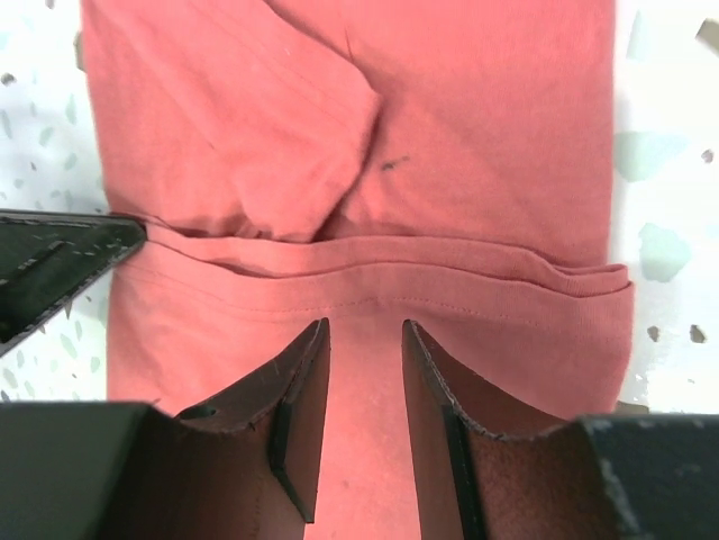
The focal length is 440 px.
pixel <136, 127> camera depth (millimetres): 219
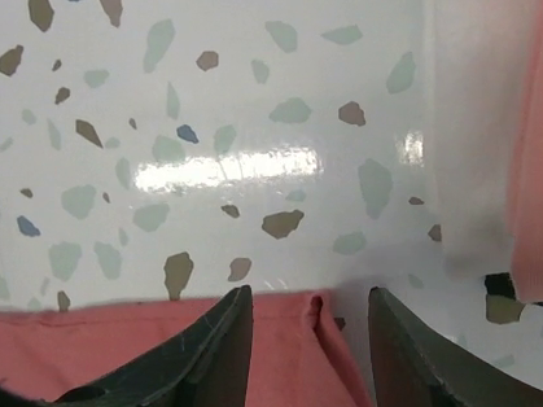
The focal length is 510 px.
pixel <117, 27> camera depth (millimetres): 232
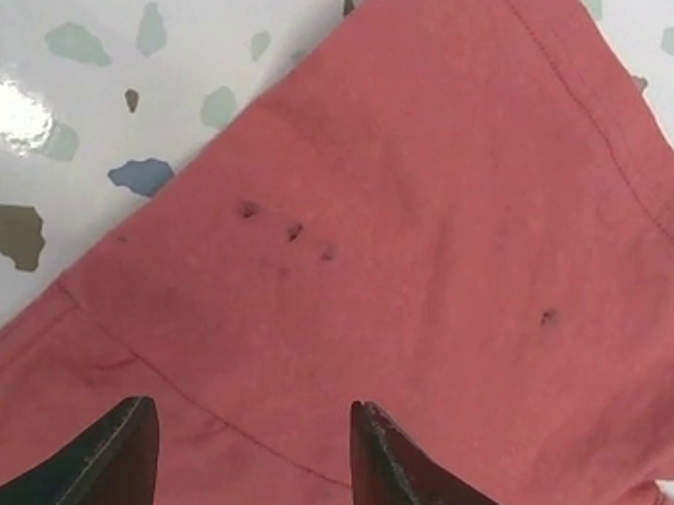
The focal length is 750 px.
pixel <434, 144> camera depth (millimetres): 233
